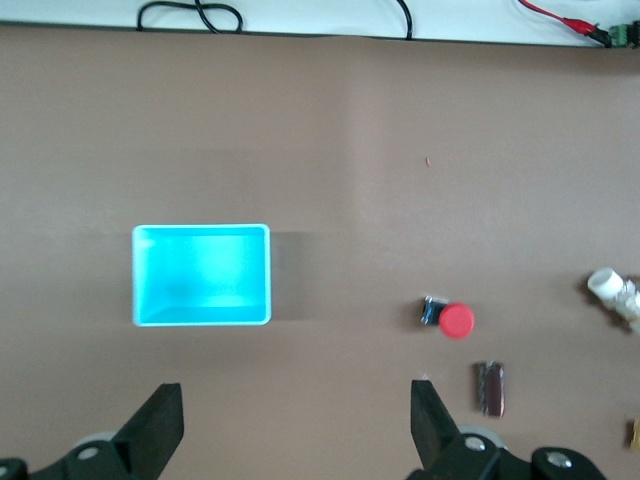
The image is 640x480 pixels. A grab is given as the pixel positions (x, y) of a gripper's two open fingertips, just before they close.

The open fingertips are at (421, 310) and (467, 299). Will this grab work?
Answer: Yes

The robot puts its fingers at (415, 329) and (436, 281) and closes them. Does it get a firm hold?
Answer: No

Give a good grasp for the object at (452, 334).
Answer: [[435, 339], [458, 293]]

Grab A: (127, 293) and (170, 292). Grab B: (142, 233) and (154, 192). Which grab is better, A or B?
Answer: A

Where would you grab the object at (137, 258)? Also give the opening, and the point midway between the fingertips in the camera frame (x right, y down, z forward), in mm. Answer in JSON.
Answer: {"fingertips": [[198, 301], [199, 333]], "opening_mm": 36, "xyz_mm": [-143, 84, 445]}

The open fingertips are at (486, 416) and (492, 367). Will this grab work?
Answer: No

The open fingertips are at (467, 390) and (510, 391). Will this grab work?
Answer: Yes

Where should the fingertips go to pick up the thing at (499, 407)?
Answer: [[481, 420], [496, 353]]

